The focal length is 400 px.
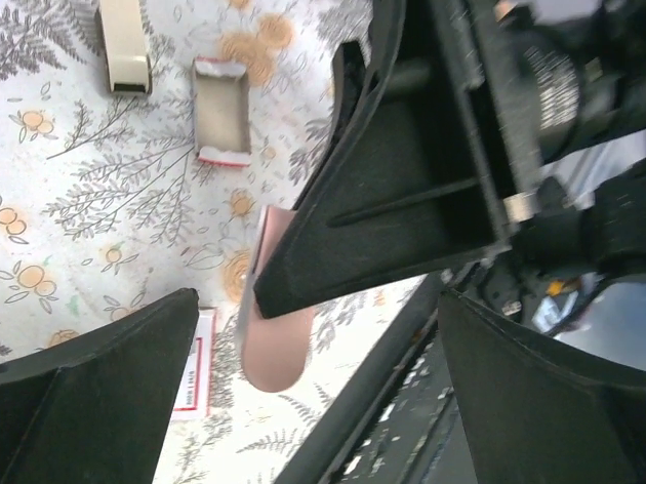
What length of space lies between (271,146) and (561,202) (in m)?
0.35

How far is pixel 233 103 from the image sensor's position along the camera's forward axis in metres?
0.30

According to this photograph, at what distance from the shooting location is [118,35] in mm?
236

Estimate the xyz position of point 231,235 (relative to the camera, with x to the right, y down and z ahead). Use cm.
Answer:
(-6.4, -0.5, 28.1)

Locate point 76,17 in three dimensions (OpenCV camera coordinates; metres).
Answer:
(-0.161, -0.146, 0.260)

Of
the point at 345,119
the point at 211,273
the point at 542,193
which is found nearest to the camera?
the point at 345,119

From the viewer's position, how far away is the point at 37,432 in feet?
0.22

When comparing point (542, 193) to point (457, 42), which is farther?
point (542, 193)

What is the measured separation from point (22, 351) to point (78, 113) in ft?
0.48

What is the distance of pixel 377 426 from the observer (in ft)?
1.00

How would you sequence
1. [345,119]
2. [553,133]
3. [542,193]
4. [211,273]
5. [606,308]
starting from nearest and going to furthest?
1. [553,133]
2. [345,119]
3. [211,273]
4. [542,193]
5. [606,308]

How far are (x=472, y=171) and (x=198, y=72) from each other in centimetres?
23.3

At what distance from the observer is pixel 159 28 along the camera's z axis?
0.935 feet

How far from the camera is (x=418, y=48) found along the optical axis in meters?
0.13

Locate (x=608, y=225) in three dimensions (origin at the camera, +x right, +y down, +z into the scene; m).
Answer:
(0.236, -0.014, 0.324)

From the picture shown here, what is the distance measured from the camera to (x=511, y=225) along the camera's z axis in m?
0.13

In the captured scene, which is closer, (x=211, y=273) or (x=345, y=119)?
(x=345, y=119)

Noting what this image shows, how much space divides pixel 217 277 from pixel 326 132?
0.15m

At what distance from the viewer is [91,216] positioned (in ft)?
0.80

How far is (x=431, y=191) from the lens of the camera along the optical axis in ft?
0.41

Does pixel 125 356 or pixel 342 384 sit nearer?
pixel 125 356

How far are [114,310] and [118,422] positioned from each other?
0.17 metres

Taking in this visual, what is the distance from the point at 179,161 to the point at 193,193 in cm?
2.4
